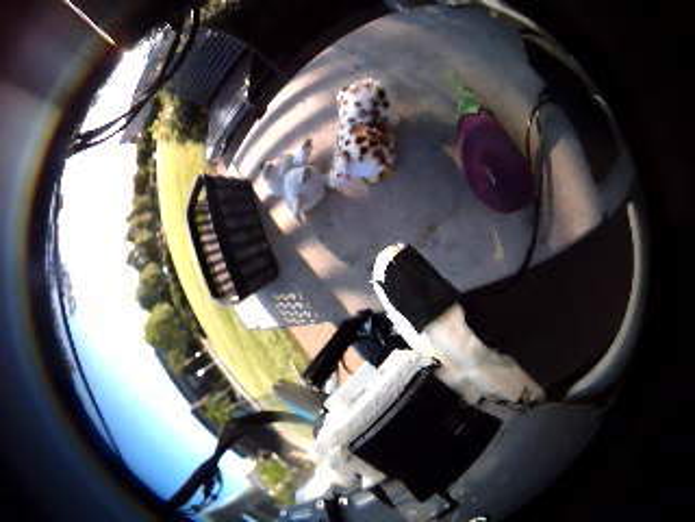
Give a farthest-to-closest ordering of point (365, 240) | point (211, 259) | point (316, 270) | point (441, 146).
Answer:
point (211, 259) → point (316, 270) → point (365, 240) → point (441, 146)

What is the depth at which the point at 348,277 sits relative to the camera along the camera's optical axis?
358mm

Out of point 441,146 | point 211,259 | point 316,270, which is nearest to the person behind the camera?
point 441,146

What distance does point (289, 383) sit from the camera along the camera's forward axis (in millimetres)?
389

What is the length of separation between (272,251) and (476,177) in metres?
0.47

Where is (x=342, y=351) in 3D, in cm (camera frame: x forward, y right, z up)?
(42.6, -1.2, -26.7)

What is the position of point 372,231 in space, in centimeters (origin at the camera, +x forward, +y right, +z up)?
(29.8, 4.8, 4.6)

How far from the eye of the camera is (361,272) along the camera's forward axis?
340 millimetres

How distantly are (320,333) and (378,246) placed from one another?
1.31 meters

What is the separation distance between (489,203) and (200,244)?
0.78 metres

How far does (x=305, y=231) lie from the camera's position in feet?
1.21

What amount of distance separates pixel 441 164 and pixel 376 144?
0.11 meters

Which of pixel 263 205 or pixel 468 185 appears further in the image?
pixel 263 205

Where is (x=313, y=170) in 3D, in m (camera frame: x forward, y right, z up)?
(0.257, -0.055, 0.146)

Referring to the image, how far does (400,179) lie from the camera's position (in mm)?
244

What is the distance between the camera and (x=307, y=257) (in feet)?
1.29

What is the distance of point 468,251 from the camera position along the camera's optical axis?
232 millimetres

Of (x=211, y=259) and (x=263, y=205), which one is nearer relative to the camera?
(x=263, y=205)

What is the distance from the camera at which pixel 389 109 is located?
168 millimetres

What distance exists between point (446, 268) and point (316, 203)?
265mm

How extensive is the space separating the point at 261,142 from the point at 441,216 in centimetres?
46.2

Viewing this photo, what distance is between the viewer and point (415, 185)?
0.24 meters
